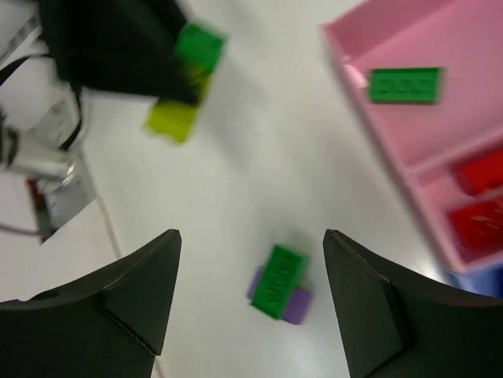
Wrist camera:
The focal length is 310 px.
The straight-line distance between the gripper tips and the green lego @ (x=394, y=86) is 230mm.
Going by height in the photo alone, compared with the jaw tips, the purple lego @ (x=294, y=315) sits lower.
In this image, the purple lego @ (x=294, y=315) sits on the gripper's right.
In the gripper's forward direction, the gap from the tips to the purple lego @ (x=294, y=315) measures 22mm.
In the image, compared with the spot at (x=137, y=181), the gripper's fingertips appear lower.
